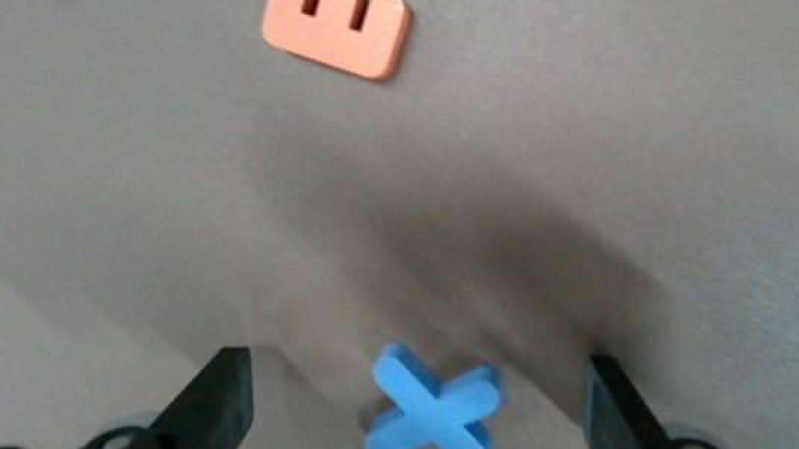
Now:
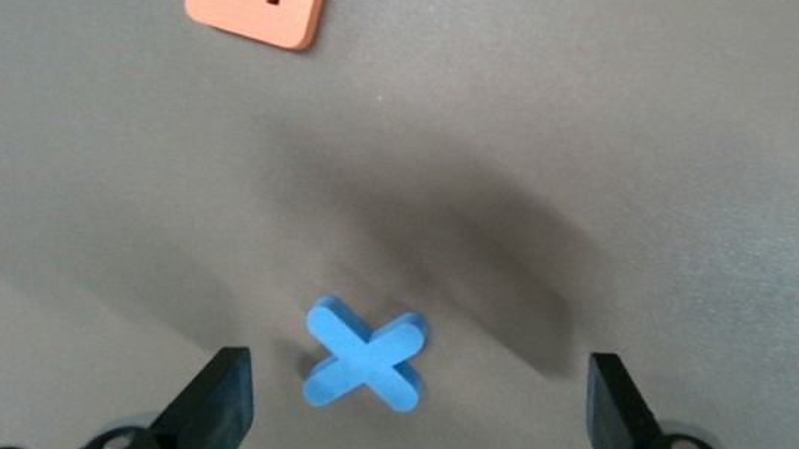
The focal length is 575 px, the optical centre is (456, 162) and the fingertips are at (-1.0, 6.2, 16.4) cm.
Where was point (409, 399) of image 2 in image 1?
out of view
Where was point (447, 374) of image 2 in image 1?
[521, 436]
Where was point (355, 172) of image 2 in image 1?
[430, 211]
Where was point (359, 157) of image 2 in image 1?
[436, 195]
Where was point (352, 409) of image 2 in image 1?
out of view
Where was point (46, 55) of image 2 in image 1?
[115, 75]
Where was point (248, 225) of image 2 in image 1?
[313, 263]
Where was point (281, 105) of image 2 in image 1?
[356, 137]
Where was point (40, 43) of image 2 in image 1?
[109, 63]
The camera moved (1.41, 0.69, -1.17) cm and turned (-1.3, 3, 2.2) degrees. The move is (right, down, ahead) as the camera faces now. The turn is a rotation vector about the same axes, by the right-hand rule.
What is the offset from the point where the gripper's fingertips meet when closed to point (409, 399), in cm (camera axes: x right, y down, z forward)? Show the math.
Same point in image 1: out of view, so can't triangulate
Estimated depth ≈ 15.4 cm
Right of the camera = (x - centre x) × depth / focal length = (409 - 456) × 15.4 / 575 = -1.3 cm
Down from the camera = (y - centre y) × depth / focal length = (399 - 162) × 15.4 / 575 = 6.3 cm
Offset = (right, down, depth) - fingertips = (-1.3, 6.3, 15.4) - (-1.0, 6.2, 16.4) = (-0.3, 0.1, -1.0) cm
Would the fingertips close on that exact spot? yes
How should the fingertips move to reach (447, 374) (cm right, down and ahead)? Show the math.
Same point in image 1: (521, 436)
Lens distortion: small
With the camera's turn undone = (521, 436) rotated by (1.3, -3, -2.2) degrees = (500, 417)
Shift in x = 500 - 447 = 53 px
Pixels from centre = 500 - 456 = 44 px
Depth = (focal length × move right - pixels from centre × move ahead) / shift = (575 × 1.41 - 44 × (-1.17)) / 53 = (810.75 - (-51.48)) / 53 = 862.23 / 53 = 16.3 cm
Right of the camera = (x - centre x) × depth / focal length = (447 - 456) × 16.3 / 575 = -0.3 cm
Down from the camera = (y - centre y) × depth / focal length = (374 - 162) × 16.3 / 575 = 6.0 cm
Offset = (right, down, depth) - fingertips = (-0.3, 6.0, 16.3) - (-1.0, 6.2, 16.4) = (0.7, -0.2, -0.1) cm
Would the fingertips close on that exact spot? yes
